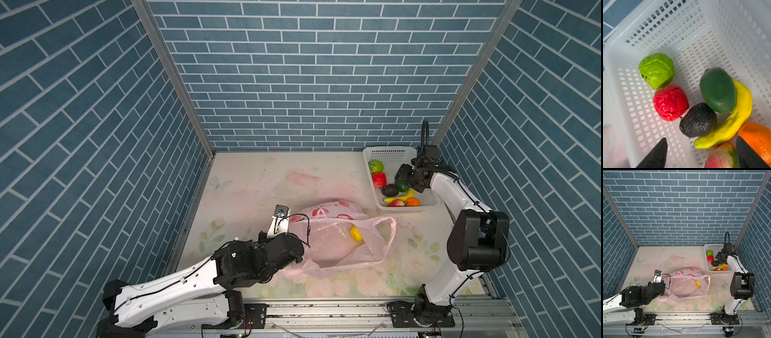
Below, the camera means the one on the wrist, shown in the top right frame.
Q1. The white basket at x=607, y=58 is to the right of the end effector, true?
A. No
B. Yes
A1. A. No

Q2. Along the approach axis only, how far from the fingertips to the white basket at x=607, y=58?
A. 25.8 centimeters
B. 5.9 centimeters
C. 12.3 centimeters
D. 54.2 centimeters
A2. C. 12.3 centimeters

